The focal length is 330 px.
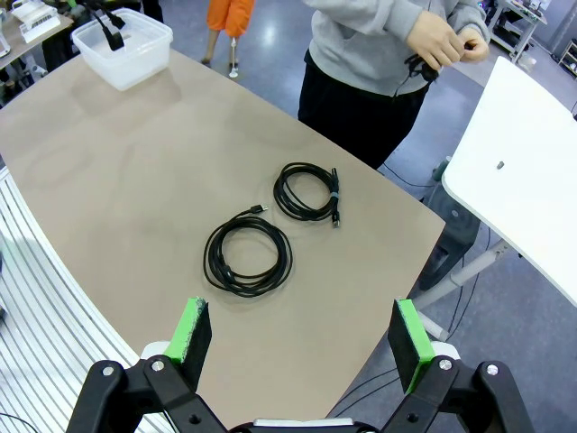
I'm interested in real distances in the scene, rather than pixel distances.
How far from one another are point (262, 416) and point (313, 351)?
0.135m

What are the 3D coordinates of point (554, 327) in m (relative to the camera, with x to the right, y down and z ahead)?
(1.680, 0.658, 1.491)

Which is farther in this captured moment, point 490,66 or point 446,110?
point 490,66

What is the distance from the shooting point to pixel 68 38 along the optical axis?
173.6 cm

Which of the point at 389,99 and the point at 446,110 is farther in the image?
the point at 446,110

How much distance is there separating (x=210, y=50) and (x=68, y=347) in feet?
7.312

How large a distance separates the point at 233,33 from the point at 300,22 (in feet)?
3.769

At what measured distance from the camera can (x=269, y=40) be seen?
2.496 m

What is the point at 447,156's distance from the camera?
205.4 cm

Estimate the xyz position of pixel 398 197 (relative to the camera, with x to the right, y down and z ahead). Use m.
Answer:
(0.239, -0.058, 0.683)

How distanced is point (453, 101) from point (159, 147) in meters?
2.603

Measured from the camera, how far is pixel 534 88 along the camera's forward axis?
114.3 centimetres

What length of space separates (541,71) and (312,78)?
4.868 metres

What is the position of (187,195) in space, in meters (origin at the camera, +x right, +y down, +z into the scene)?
(-0.198, -0.056, 0.619)

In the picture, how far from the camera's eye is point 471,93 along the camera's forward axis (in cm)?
257.0

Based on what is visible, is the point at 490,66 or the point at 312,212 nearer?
the point at 312,212

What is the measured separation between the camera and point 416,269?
603 mm

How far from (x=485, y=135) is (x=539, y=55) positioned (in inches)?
214.33

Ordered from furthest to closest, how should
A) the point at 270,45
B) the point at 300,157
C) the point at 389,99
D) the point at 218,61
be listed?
the point at 270,45 → the point at 218,61 → the point at 389,99 → the point at 300,157

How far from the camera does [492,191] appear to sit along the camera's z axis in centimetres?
74.8

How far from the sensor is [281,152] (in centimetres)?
70.0

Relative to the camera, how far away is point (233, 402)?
0.448 m

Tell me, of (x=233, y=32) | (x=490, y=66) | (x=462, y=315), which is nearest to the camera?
(x=462, y=315)
